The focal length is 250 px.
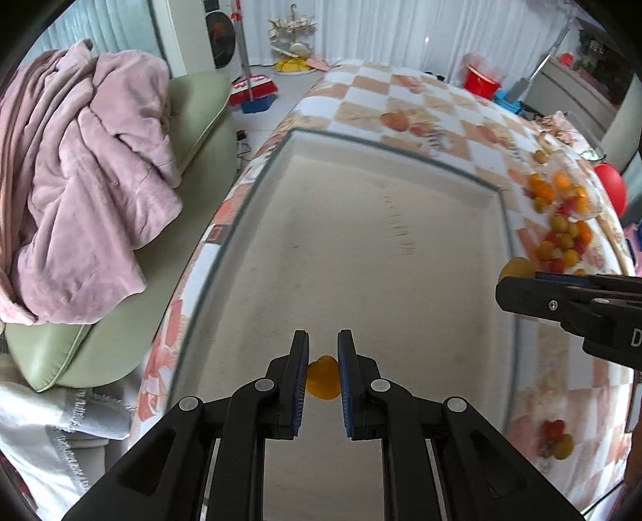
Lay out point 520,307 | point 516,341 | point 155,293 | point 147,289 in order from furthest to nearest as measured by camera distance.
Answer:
point 155,293 → point 147,289 → point 516,341 → point 520,307

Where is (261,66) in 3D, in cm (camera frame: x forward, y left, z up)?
(169.3, 59.6, 198.9)

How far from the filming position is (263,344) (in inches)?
6.13

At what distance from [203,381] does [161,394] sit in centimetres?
4.3

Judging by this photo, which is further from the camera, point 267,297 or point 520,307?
point 267,297

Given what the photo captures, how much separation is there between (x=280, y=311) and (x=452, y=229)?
164 mm

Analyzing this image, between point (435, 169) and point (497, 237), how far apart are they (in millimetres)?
85

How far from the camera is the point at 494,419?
0.397ft

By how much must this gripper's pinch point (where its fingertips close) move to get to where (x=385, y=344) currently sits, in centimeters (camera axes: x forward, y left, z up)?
(2.8, -4.2, -1.3)

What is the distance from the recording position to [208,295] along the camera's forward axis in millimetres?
137

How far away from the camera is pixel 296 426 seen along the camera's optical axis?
0.069 metres

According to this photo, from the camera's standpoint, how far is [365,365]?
0.303 ft

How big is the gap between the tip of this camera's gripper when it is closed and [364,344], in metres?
0.041

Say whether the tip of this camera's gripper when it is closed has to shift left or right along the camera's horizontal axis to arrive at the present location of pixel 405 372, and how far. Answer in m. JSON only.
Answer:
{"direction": "right", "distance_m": 0.056}

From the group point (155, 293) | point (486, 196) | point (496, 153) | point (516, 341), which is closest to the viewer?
point (516, 341)

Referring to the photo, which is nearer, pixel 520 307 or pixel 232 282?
pixel 520 307

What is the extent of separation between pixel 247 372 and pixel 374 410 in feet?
0.338

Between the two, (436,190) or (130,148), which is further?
(130,148)

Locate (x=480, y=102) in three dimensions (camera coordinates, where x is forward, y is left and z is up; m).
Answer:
(0.357, -0.341, 0.371)

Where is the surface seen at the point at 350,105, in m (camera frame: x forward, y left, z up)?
(0.291, -0.039, 0.239)

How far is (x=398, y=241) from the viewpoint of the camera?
19.1 centimetres

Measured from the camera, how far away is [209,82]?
0.497 meters

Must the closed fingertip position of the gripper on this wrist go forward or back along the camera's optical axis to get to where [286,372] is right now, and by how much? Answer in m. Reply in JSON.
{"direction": "back", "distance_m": 0.043}

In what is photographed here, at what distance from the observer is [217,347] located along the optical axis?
15.2 cm

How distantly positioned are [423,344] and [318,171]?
176mm

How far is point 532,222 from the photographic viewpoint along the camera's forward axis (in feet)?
0.719

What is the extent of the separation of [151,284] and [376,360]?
586 mm
